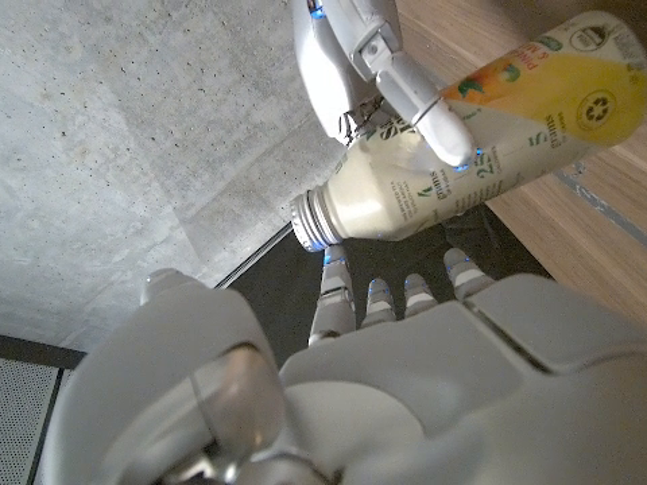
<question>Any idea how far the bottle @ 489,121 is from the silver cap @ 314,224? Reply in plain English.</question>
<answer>approx 11.3 centimetres</answer>
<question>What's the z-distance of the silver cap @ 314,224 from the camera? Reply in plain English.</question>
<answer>Maybe 19.6 centimetres.</answer>
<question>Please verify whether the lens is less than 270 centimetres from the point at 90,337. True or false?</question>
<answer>True</answer>
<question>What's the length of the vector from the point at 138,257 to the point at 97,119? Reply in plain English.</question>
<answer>About 45.0 centimetres.</answer>
